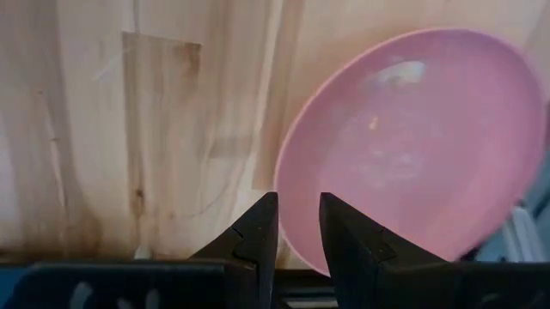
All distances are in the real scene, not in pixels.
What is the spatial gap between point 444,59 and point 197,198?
0.203 m

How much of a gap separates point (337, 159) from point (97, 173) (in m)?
0.172

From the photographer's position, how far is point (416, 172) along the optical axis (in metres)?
0.237

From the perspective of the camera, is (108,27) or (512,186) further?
(512,186)

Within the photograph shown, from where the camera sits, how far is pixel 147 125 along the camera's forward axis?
0.592 ft

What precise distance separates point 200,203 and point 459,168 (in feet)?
0.729

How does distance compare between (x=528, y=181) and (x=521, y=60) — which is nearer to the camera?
(x=521, y=60)

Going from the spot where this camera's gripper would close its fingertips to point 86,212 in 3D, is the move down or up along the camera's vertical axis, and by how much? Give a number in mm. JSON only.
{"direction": "down", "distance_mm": 21}

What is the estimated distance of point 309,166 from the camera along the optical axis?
21.5cm

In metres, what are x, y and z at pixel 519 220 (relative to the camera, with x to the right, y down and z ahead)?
(0.223, 0.058, 0.253)

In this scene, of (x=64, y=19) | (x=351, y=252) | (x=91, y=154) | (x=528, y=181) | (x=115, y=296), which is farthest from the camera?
(x=528, y=181)

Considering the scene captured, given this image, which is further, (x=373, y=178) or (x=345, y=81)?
(x=373, y=178)

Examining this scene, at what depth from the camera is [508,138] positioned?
9.34 inches

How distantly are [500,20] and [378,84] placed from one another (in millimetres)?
95

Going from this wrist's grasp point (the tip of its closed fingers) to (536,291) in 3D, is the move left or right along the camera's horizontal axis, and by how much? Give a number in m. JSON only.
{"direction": "right", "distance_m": 0.024}

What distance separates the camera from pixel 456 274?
0.127 feet

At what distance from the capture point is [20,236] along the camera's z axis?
197 millimetres

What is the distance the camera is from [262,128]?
195 millimetres

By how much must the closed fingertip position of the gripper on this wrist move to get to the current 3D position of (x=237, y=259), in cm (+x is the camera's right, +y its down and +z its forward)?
(-1.8, 0.2, -5.1)

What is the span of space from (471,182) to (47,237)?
0.351 metres

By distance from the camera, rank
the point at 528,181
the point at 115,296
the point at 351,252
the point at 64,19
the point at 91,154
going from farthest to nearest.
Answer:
1. the point at 528,181
2. the point at 91,154
3. the point at 64,19
4. the point at 351,252
5. the point at 115,296

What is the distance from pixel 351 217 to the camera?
8.2cm

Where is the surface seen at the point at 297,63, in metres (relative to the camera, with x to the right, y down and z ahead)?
(0.014, -0.061, 0.181)

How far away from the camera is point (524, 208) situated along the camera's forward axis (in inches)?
10.23

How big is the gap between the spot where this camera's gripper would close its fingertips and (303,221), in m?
0.125

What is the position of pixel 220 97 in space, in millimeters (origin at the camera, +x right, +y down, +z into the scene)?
(-37, -39, 181)

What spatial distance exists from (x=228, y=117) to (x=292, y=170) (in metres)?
0.063
